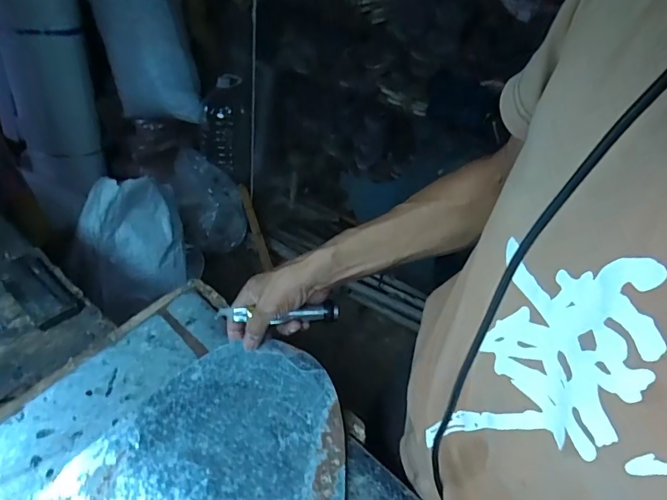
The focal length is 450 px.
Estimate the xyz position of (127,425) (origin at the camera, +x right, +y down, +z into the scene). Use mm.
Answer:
(-212, 182, 474)

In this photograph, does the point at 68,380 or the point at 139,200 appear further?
the point at 139,200

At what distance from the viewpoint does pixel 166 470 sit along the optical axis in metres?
0.447

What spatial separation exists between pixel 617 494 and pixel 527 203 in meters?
0.166

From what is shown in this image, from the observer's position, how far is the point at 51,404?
0.506m

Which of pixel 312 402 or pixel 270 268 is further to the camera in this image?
pixel 270 268

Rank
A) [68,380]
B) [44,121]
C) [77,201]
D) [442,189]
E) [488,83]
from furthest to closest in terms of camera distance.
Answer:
[44,121] → [77,201] → [488,83] → [68,380] → [442,189]

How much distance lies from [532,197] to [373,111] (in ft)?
4.561

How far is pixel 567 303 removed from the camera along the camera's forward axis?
0.801ft

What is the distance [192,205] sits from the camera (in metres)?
1.767

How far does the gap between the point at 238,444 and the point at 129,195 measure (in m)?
0.963

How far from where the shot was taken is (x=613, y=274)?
209 mm

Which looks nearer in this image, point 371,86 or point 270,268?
point 371,86

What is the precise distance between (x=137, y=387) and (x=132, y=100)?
1524mm

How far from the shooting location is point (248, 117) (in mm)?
1789

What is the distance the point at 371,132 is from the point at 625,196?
150.5cm

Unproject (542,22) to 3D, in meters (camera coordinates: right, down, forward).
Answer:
(0.607, -0.660, 1.261)

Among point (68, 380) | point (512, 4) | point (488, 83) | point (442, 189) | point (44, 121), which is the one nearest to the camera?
point (442, 189)

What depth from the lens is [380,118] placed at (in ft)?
5.222

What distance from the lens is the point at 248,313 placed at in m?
0.524

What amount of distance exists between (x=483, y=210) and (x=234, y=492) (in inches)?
14.74

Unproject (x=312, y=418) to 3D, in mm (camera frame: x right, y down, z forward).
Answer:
(-21, 180, 479)

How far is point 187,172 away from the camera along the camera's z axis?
1739 millimetres
